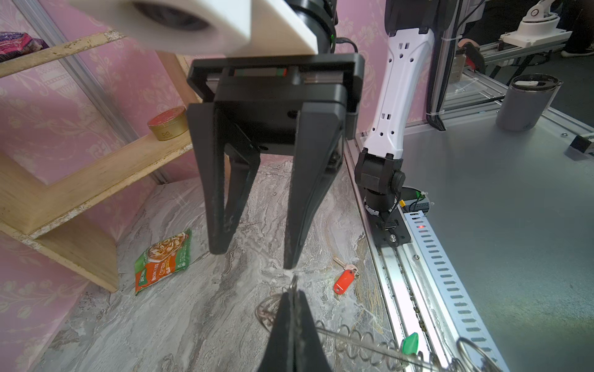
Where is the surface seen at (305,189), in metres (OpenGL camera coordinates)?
(0.005, -0.003, -0.103)

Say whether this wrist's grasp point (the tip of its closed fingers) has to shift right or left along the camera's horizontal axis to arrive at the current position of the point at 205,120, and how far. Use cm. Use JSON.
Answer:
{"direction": "left", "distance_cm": 4.7}

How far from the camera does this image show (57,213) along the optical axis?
1.304 feet

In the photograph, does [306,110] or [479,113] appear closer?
[306,110]

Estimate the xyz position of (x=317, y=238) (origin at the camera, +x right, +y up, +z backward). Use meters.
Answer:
(0.053, -0.120, -0.479)

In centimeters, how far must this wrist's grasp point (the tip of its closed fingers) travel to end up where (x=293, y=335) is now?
2.4

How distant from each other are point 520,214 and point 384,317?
338mm

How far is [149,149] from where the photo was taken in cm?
50.7

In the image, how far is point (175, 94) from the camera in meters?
0.658

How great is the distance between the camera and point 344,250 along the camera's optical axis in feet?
1.454

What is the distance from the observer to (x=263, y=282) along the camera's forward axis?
43.6 cm

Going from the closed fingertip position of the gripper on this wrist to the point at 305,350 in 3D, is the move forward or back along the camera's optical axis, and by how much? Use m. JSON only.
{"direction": "back", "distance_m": 0.031}

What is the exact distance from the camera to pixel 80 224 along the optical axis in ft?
1.724

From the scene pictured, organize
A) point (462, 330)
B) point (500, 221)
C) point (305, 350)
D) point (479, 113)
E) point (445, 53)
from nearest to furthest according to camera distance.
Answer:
point (305, 350), point (462, 330), point (500, 221), point (445, 53), point (479, 113)

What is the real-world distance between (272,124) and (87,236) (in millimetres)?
656

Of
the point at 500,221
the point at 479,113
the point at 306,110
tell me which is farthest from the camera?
the point at 479,113

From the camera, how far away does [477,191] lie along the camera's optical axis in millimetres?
465

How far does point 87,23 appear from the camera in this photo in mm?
543

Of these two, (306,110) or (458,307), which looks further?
(458,307)

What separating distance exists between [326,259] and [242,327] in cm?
19.8

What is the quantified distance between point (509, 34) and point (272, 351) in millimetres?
1403

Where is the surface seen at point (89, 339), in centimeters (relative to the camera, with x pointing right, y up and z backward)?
(-43.0, -30.8, -43.5)

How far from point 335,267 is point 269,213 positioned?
22.3cm

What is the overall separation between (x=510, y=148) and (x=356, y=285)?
1.717 ft

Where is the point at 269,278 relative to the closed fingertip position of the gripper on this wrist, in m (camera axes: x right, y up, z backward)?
(-0.051, -0.137, -0.342)

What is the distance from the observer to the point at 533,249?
0.363 metres

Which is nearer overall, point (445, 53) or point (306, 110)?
point (306, 110)
